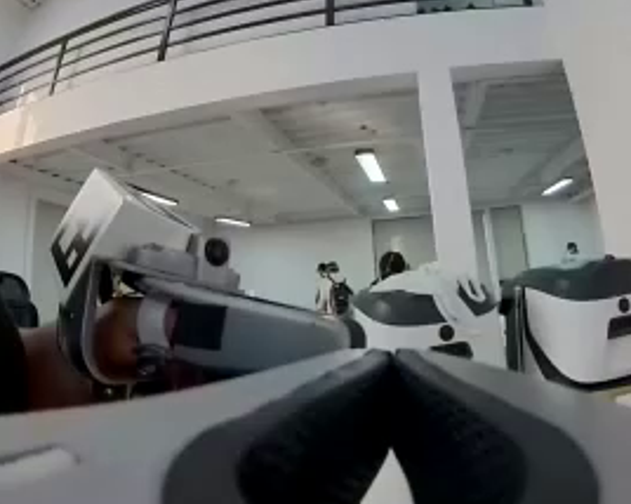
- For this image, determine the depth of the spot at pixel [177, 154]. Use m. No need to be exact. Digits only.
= 4.1
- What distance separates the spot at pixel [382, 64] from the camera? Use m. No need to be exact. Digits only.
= 2.1
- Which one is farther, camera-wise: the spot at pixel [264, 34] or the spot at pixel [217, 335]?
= spot at pixel [264, 34]
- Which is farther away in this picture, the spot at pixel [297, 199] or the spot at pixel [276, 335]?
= spot at pixel [297, 199]
